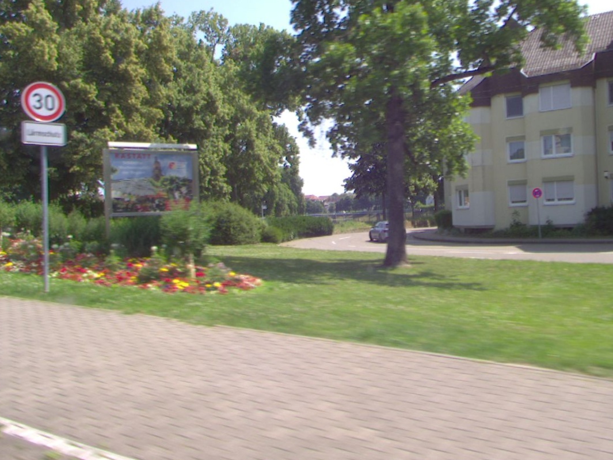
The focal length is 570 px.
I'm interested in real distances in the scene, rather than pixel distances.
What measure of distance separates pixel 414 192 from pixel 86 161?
46990 mm

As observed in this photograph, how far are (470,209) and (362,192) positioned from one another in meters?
24.7

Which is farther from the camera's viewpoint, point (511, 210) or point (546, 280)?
point (511, 210)

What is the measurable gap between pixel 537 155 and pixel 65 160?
84.8 feet

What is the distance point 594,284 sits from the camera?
12.1m

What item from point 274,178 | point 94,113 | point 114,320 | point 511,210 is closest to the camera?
point 114,320

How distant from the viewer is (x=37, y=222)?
71.3 ft

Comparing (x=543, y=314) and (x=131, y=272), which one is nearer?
(x=543, y=314)

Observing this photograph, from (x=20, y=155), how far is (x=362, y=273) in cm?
1958

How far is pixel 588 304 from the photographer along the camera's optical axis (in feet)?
30.1

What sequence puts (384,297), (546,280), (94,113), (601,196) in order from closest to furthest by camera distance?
1. (384,297)
2. (546,280)
3. (94,113)
4. (601,196)

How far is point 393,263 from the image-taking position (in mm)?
16326

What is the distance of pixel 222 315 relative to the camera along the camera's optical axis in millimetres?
7082

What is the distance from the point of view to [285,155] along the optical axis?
170ft

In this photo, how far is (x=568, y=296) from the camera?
10.0 meters

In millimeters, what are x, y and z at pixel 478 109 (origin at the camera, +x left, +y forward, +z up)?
(-11434, 36569, 7701)

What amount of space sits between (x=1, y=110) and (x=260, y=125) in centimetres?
1711

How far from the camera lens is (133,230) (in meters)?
15.7

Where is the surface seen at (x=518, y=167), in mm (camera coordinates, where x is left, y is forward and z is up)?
(-13520, 34828, 3816)

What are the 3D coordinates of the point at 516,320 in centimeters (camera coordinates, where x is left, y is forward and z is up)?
(-280, 736, -116)

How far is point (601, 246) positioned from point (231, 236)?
2056cm

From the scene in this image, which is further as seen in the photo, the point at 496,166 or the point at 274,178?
the point at 274,178

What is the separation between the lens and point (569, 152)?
106 feet
